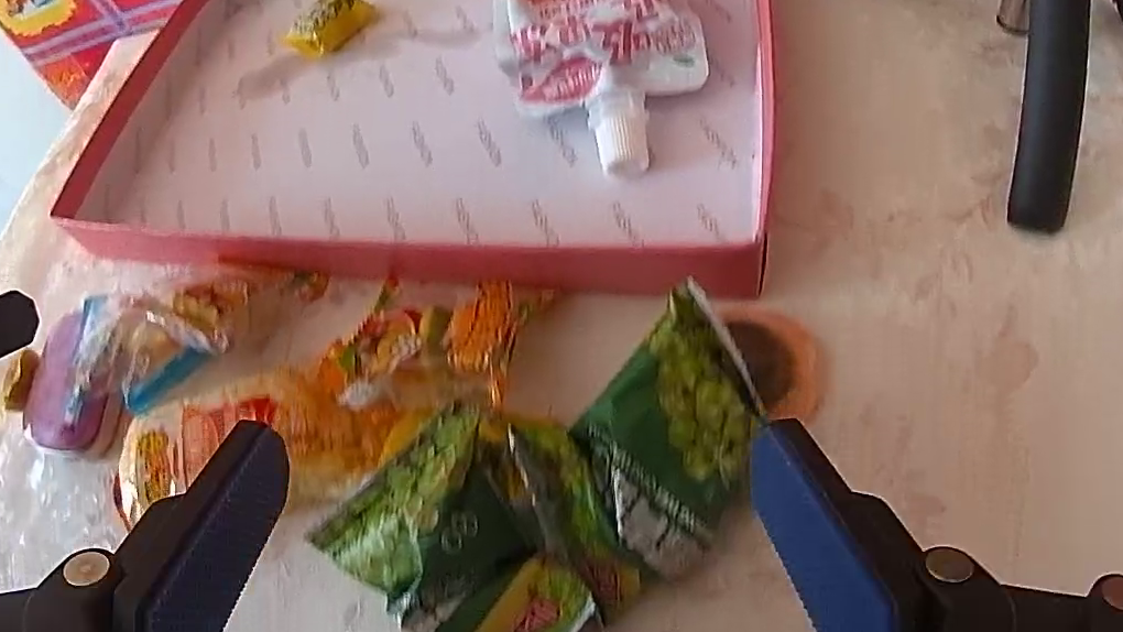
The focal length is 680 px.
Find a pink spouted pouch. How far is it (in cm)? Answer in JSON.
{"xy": [599, 34], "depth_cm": 21.3}
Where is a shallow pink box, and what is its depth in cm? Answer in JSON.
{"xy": [412, 260], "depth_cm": 19.2}
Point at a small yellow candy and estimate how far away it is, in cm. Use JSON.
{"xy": [329, 23], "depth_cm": 28.2}
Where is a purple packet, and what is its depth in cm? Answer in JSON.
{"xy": [76, 398], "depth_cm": 19.8}
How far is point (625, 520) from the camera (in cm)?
13.0
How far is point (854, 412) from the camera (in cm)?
15.8
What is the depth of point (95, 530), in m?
0.191
